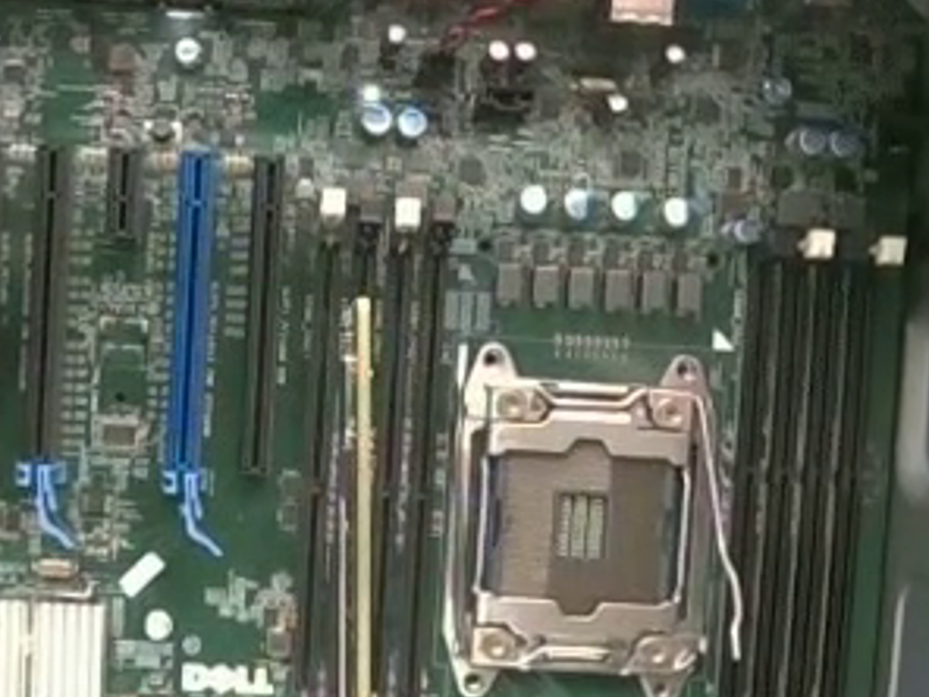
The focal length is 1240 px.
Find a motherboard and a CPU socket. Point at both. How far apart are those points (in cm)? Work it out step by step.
Motherboard: at (422, 384), depth: about 35.7 cm
CPU socket: at (585, 503), depth: about 35.8 cm
Difference across the image: about 5.9 cm
Depth difference = 35.8 - 35.7 = 0.1 cm
Total distance = sqrt(difference across the image^2 + depth difference^2) = sqrt(5.9^2 + 0.1^2) = 5.9 cm
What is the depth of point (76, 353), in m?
0.36
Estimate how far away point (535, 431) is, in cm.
35.4
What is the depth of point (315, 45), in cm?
35.5
